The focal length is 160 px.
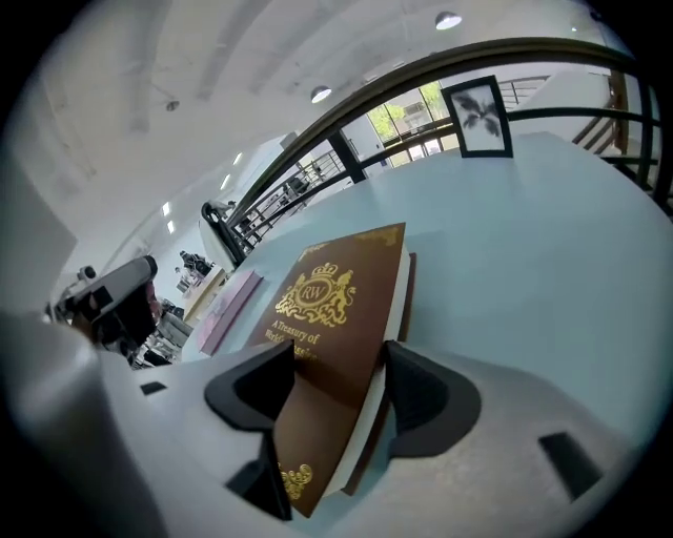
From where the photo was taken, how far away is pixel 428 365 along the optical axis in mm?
62

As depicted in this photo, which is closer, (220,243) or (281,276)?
(281,276)

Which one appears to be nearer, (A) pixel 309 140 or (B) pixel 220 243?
(A) pixel 309 140

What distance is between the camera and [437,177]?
0.26 metres

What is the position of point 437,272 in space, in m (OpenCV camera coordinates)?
(0.097, 0.009, 0.142)

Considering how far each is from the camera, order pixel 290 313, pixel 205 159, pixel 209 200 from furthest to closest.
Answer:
pixel 205 159 > pixel 209 200 > pixel 290 313

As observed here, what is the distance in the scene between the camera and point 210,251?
2.999 feet

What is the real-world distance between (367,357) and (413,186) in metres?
0.32

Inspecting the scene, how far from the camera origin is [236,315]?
0.34 metres

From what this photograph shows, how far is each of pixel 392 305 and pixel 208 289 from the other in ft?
4.83

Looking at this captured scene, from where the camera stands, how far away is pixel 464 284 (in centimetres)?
11.8

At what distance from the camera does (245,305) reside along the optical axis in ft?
1.14

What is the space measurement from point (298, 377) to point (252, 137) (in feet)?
15.36

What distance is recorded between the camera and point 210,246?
2.938 ft

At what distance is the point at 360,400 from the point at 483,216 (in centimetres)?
22.2

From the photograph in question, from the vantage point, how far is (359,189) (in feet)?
1.52

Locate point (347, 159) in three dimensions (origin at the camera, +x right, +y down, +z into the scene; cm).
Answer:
(3.2, -41.6, 56.5)
